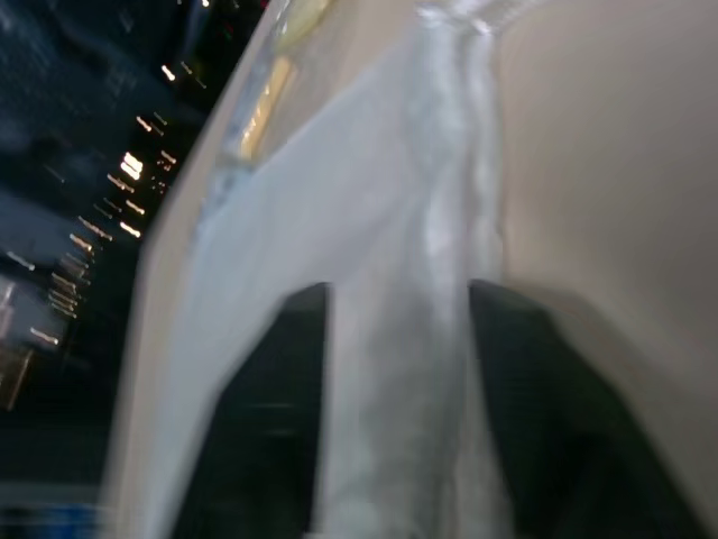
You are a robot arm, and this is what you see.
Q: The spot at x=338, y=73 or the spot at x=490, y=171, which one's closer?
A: The spot at x=490, y=171.
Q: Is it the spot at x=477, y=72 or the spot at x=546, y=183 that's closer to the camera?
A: The spot at x=546, y=183.
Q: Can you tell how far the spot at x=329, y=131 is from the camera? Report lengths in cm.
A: ~22.4 centimetres.
